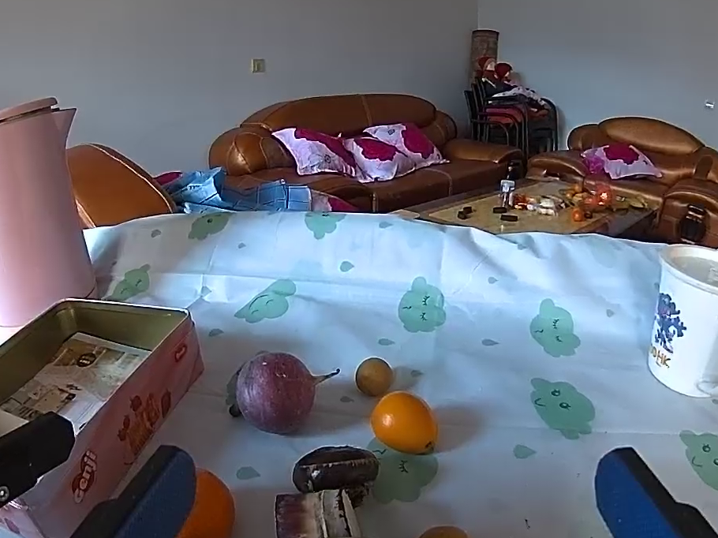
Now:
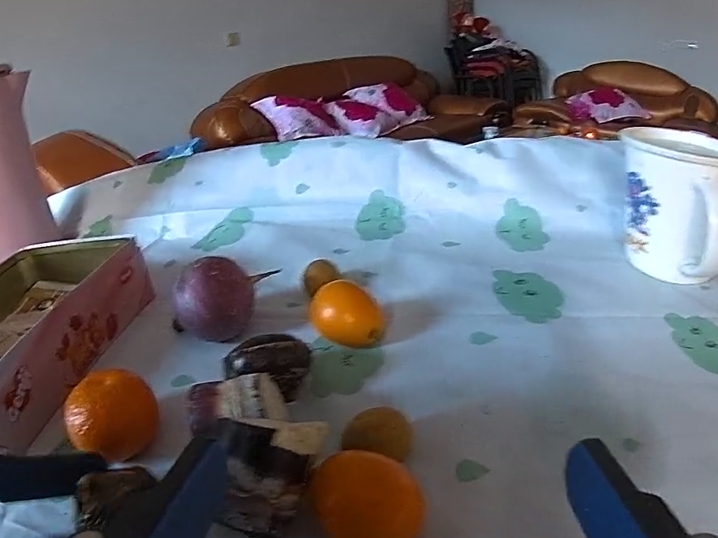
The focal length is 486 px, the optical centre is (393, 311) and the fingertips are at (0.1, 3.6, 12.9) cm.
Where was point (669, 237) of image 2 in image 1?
[691, 357]
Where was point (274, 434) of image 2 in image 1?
out of view
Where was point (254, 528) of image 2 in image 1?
out of view
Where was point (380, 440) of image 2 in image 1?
out of view
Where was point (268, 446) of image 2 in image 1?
out of view
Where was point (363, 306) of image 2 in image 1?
[420, 418]
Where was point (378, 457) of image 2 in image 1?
out of view
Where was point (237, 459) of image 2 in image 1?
out of view
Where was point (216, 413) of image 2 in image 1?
[304, 530]
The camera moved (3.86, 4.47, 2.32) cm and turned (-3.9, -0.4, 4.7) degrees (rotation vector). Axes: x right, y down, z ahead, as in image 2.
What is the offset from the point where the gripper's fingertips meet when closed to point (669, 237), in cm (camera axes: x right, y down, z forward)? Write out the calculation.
In image 1: (691, 357)
Lens distortion: too large to triangulate
Estimated depth ~ 28.5 cm
Right of the camera ~ 18.5 cm
Down from the camera ~ -5.0 cm
From the fingertips = (right, down, depth) - fingertips = (18.5, -5.0, 28.5) - (0.1, 3.6, 12.9) = (18.4, -8.6, 15.6) cm
Between the fingers? no
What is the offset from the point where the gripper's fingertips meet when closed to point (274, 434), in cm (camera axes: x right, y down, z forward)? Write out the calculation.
In image 1: out of view, so can't triangulate
Estimated depth ~ 14.4 cm
Right of the camera ~ -3.7 cm
Down from the camera ~ 3.8 cm
From the fingertips = (right, down, depth) - fingertips = (-3.7, 3.8, 14.4) - (0.1, 3.6, 12.9) = (-3.8, 0.2, 1.5) cm
Between the fingers? maybe
